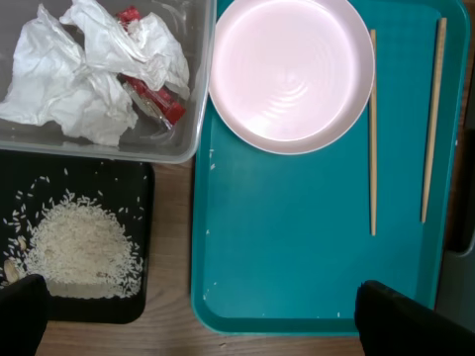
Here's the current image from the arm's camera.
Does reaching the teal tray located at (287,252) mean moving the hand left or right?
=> right
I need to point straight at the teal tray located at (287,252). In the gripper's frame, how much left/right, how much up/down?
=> 10.2cm to the right / 18.2cm down
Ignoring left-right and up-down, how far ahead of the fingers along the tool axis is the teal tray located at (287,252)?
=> approximately 24.3cm
